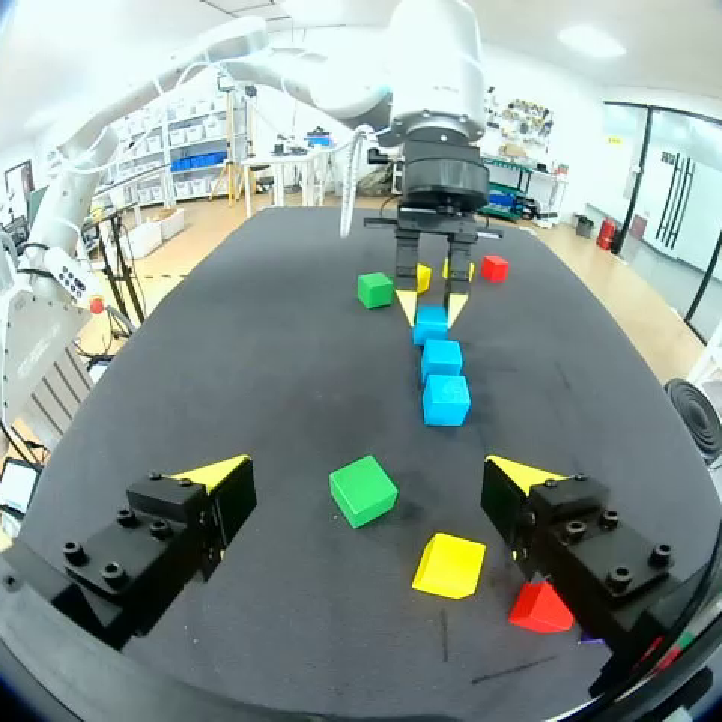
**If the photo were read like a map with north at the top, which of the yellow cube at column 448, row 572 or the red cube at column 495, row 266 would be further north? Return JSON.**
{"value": "the red cube"}

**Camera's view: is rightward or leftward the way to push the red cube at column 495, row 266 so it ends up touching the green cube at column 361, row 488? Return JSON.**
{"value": "leftward"}

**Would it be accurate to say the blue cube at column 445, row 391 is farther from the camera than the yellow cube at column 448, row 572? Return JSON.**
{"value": "yes"}

